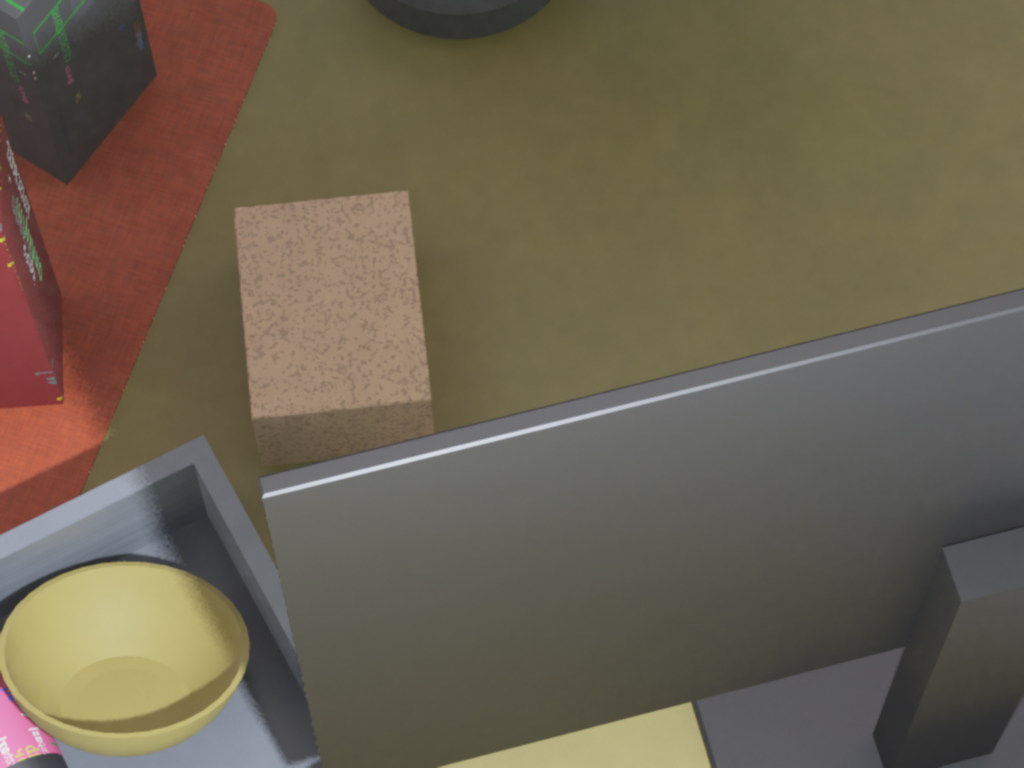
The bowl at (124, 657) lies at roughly 4.9 feet from the camera.
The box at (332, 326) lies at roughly 5.0 feet from the camera.
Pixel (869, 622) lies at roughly 4.3 feet from the camera.
